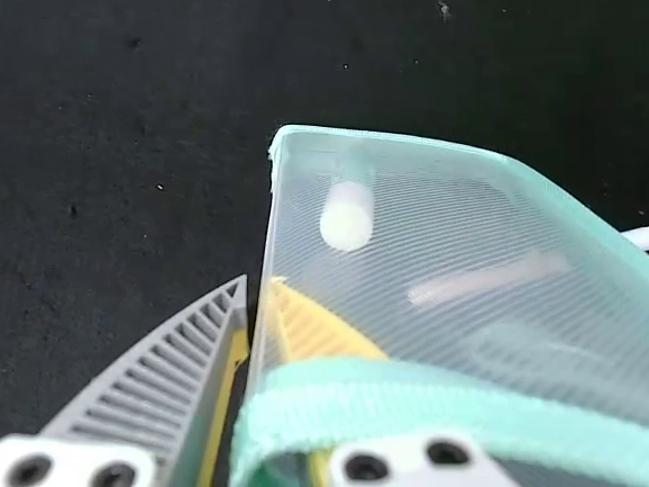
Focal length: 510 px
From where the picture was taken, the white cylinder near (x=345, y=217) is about 21.0 centimetres away.
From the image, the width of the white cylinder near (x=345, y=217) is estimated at 2.2 centimetres.
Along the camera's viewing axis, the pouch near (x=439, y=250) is 20.1 centimetres out.
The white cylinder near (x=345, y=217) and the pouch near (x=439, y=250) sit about 3.9 centimetres from each other.
